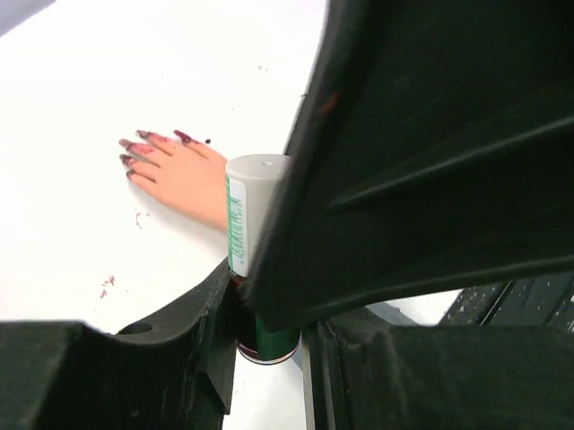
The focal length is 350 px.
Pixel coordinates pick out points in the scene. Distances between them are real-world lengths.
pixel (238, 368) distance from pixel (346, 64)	33 cm
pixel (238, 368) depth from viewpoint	34 cm
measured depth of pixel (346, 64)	5 cm
